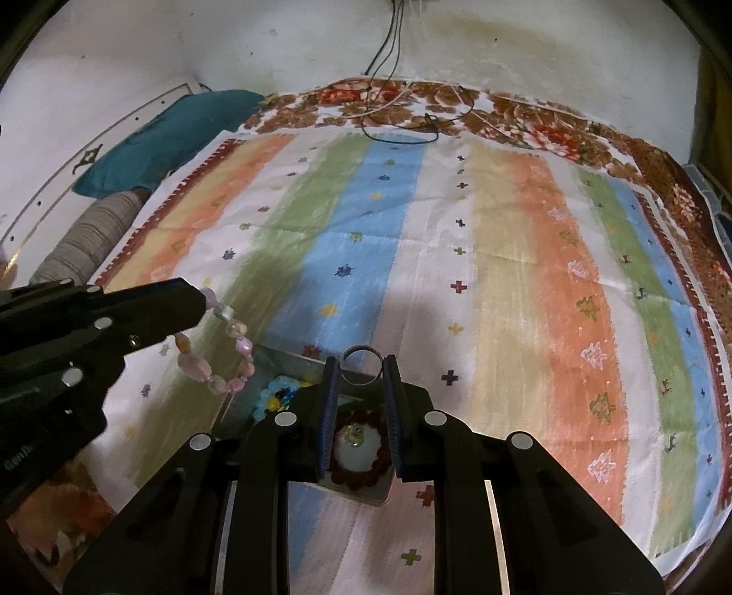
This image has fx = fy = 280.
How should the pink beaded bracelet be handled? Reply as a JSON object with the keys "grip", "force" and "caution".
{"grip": "pinch one part of the loop between the fingertips", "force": "light", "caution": "do not pull or stretch it, as the string could snap and scatter the beads"}
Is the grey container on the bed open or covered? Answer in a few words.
Open, no lid on
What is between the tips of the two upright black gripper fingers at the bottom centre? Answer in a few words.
A thin metal ring
How much distance separates the camera from the small tray seen at (293, 362)?
23 centimeters.
